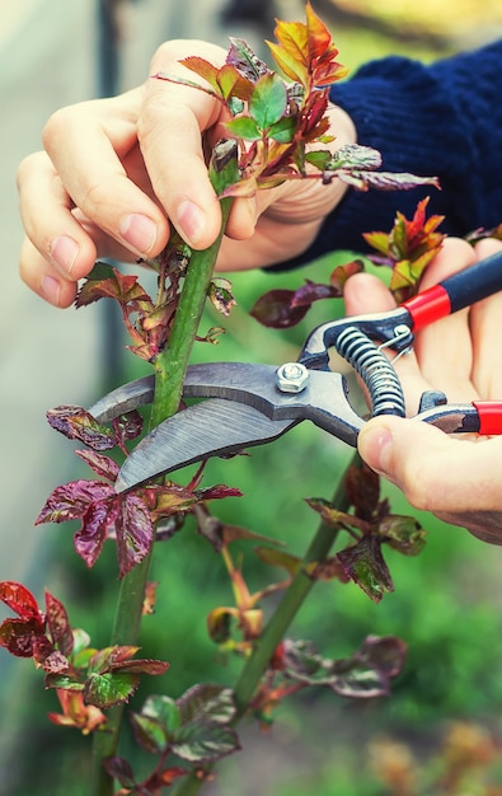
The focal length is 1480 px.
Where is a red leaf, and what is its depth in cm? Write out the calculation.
Pixel: (132, 532)
Opposite edges: (122, 576), (136, 495)
Apparent size = √((136 - 122)² + (576 - 495)²) = 82 px
Actual size ≈ 2.4 cm
Depth = focal length × actual size / apparent size = 1480 × 2.4 / 82 = 43.3 cm
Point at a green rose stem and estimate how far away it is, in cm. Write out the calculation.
Pixel: (162, 411)
Opposite edges: (95, 792), (223, 141)
Apparent size = √((223 - 95)² + (792 - 141)²) = 663 px
Actual size ≈ 20.6 cm
Depth = focal length × actual size / apparent size = 1480 × 20.6 / 663 = 46.0 cm
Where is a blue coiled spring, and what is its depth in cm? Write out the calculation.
Pixel: (373, 371)
Opposite edges: (345, 328), (400, 416)
Apparent size = √((400 - 345)² + (416 - 328)²) = 104 px
Actual size ≈ 3.7 cm
Depth = focal length × actual size / apparent size = 1480 × 3.7 / 104 = 52.7 cm
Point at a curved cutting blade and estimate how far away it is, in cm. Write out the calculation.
Pixel: (198, 439)
Opposite edges: (118, 474), (298, 420)
Apparent size = √((298 - 118)² + (474 - 420)²) = 188 px
Actual size ≈ 6.1 cm
Depth = focal length × actual size / apparent size = 1480 × 6.1 / 188 = 48.0 cm
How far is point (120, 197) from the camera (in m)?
0.496
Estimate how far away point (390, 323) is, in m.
0.565
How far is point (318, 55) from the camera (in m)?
0.433
